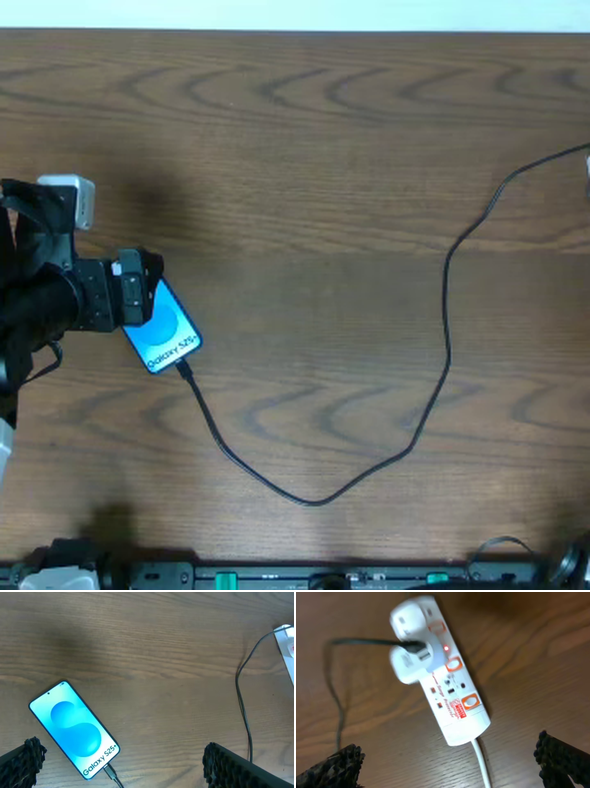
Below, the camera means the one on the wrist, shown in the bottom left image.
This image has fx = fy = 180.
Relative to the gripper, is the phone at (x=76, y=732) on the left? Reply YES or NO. YES
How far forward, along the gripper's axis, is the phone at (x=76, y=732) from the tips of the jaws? 6.2 inches
